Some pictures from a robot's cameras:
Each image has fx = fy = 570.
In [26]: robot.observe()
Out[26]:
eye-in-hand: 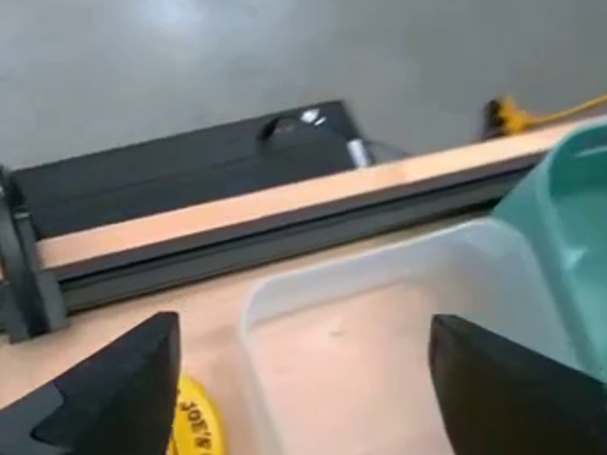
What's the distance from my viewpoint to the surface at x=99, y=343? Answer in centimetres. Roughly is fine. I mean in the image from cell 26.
25
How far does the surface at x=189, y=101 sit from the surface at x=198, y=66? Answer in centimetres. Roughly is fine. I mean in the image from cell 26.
9
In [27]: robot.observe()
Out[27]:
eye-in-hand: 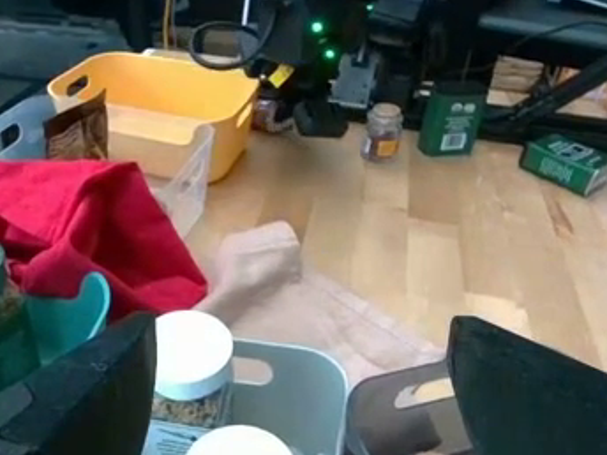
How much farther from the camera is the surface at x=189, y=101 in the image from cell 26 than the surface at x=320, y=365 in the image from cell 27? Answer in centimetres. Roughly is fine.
92
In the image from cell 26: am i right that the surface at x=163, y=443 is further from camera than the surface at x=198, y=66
No
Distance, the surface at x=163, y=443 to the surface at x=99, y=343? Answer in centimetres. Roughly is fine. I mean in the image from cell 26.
18
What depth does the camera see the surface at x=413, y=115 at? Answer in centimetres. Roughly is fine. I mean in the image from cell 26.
137
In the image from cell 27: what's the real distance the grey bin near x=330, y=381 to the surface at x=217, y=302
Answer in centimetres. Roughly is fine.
14
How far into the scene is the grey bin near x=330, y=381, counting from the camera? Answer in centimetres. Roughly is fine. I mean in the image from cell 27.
31
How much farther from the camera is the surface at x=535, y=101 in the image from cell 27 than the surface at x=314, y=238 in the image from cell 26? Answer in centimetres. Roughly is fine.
47
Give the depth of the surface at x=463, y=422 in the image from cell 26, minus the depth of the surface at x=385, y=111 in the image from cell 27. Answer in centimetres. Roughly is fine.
-57
